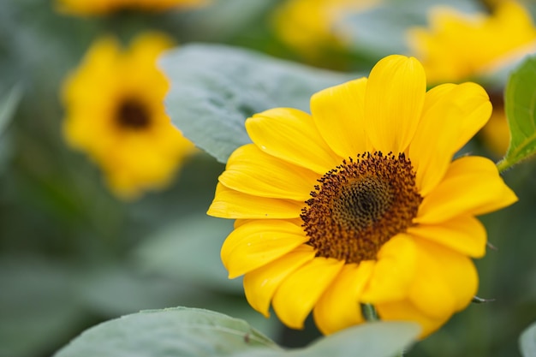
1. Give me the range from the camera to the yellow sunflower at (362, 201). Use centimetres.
43.3 centimetres
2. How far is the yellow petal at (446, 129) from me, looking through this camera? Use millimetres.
390 millimetres
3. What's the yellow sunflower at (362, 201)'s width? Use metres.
0.110 metres
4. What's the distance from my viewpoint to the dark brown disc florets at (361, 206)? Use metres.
0.432 metres
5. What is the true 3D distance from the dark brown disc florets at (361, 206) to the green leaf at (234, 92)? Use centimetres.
10.9 centimetres
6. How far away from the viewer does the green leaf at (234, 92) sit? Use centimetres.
51.4 centimetres
